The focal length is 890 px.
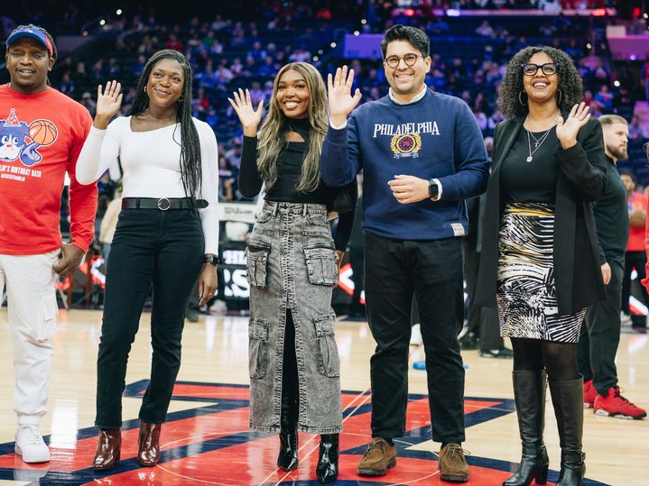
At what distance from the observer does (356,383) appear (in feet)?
20.0

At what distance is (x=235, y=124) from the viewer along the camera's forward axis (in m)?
20.7

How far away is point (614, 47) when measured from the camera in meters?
21.4

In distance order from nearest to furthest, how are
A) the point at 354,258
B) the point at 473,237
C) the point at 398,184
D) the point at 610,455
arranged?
the point at 398,184 < the point at 610,455 < the point at 473,237 < the point at 354,258

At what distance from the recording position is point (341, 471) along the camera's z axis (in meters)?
3.86

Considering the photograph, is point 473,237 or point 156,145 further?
point 473,237

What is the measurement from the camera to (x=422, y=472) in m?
3.87

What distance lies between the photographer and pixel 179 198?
390cm

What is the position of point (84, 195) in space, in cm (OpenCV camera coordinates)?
(-111, -22, 413)

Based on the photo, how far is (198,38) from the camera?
24056mm

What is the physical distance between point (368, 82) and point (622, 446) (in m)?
16.8

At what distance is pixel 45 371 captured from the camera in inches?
159

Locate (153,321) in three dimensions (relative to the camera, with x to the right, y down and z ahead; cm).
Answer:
(-75, 35, 397)

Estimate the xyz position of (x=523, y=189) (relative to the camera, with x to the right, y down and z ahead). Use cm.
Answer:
(80, -21, 354)

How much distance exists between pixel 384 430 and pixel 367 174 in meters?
1.11

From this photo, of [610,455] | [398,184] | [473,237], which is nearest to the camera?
[398,184]

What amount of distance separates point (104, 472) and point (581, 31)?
2097 centimetres

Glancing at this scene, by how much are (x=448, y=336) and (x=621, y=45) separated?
19615mm

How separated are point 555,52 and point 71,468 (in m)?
2.67

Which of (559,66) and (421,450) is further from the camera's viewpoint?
(421,450)

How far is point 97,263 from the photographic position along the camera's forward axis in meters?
10.8

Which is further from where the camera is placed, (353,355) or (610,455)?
(353,355)

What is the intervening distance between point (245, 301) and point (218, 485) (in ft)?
24.0
